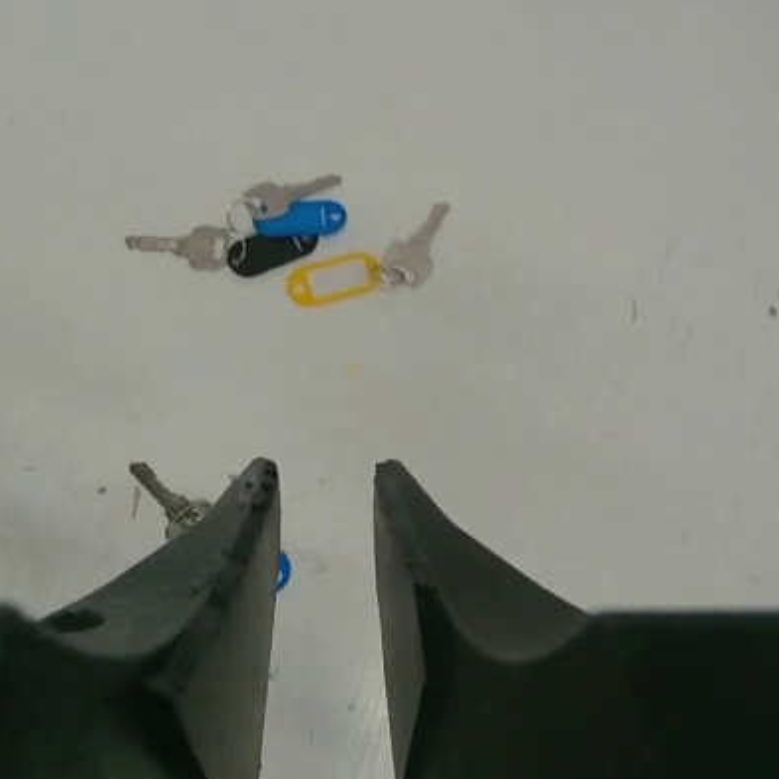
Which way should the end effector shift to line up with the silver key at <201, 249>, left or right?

Left.

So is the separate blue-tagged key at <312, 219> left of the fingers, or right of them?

Left.

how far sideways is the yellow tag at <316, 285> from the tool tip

Left 0.8 cm.

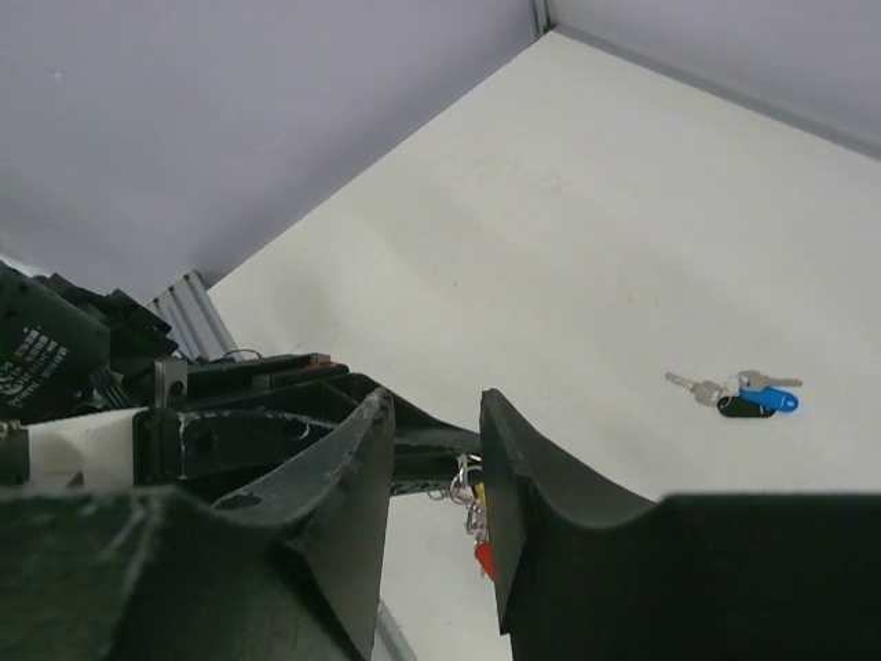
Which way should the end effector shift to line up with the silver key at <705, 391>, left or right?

Right.

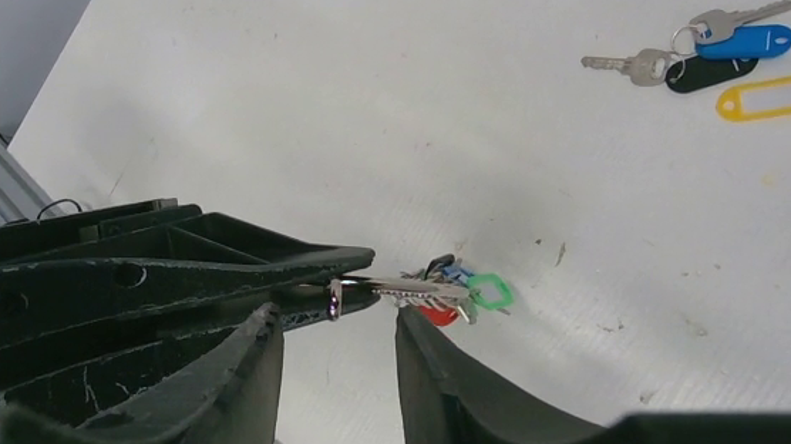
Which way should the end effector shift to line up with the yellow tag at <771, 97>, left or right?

Right.

